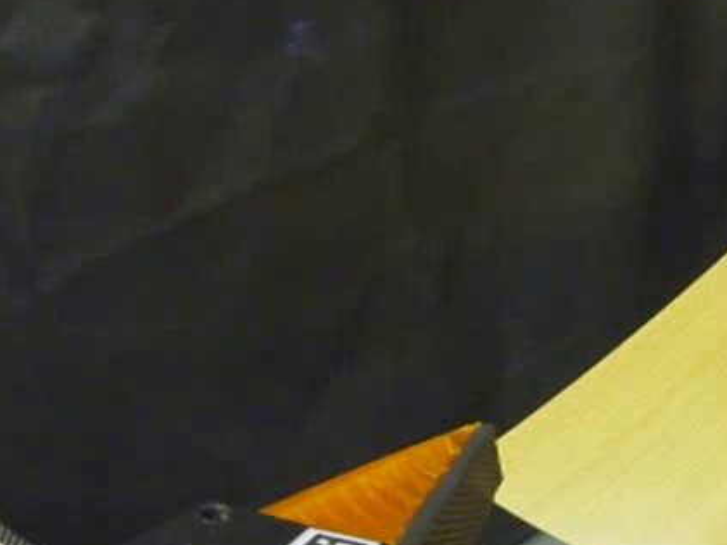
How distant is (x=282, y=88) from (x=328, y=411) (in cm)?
32.2

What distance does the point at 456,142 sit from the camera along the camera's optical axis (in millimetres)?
464

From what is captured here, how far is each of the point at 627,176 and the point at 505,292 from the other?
0.654 feet

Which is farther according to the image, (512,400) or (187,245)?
(512,400)

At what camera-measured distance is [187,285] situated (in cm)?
43.5

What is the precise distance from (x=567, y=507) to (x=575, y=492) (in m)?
0.013

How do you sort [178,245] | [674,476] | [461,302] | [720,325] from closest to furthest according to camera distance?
[674,476], [720,325], [178,245], [461,302]

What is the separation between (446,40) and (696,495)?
1.398ft

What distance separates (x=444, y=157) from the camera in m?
0.467

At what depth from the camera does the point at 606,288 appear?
59.1 cm

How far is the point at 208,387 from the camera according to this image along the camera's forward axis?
0.471 m

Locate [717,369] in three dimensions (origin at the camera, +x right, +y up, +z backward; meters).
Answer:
(0.235, -0.083, -0.315)

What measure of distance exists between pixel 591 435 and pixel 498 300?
0.242 meters

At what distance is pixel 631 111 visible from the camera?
0.506 metres

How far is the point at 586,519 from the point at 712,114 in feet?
1.939

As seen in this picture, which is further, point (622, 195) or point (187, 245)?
point (622, 195)

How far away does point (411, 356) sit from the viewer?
0.533 m

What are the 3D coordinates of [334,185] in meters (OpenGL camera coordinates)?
(-0.026, 0.077, -0.446)

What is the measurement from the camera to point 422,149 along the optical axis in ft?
1.501

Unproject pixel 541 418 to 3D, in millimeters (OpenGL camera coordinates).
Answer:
(113, -113, -348)

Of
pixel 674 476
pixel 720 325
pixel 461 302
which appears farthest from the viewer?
pixel 461 302

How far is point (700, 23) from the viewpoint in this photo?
50.3 cm

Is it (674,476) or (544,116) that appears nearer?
(674,476)
